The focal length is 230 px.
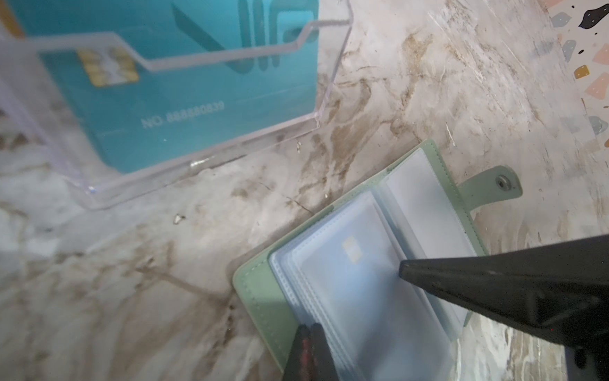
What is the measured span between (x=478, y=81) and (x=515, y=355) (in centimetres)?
23.4

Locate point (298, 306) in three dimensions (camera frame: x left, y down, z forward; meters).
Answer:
(0.002, 0.045, 0.094)

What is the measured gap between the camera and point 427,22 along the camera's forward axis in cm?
22.3

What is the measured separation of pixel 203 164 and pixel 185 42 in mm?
39

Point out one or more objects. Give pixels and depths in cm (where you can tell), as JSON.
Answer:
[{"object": "open card holder", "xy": [254, 290], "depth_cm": 9.1}, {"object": "counter", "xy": [124, 283], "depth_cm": 7.7}, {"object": "clear stand", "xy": [216, 60]}]

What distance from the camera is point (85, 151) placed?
0.071 metres

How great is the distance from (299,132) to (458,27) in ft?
0.802

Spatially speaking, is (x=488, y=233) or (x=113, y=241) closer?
(x=113, y=241)

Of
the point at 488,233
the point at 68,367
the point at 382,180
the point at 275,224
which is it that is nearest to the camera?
the point at 68,367

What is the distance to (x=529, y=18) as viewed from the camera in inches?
15.34

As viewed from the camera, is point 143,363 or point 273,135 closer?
point 143,363

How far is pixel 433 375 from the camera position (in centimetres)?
10.9

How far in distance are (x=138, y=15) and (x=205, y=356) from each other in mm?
99

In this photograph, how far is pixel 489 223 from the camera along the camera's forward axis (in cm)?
19.0

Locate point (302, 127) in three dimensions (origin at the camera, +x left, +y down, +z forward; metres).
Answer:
(0.001, -0.030, 0.124)

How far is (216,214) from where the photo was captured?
0.314 ft

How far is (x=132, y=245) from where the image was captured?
8.1 cm

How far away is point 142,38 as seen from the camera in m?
0.067
